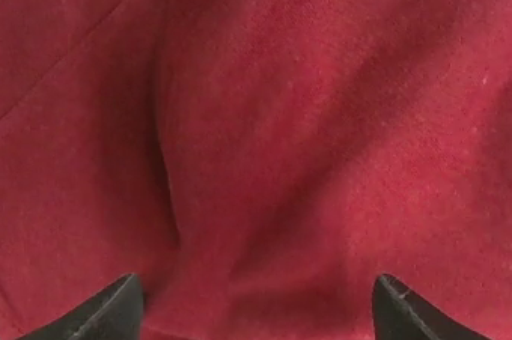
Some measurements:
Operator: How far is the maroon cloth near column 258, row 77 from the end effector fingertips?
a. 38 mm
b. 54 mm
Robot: b.
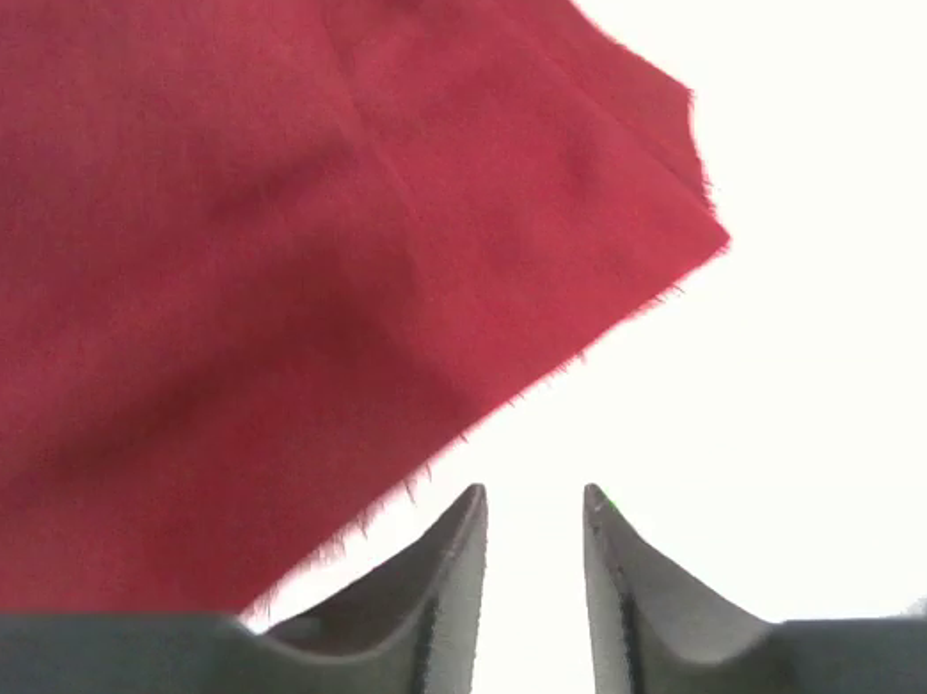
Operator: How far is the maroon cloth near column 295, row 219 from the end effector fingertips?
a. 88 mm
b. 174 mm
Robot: a.
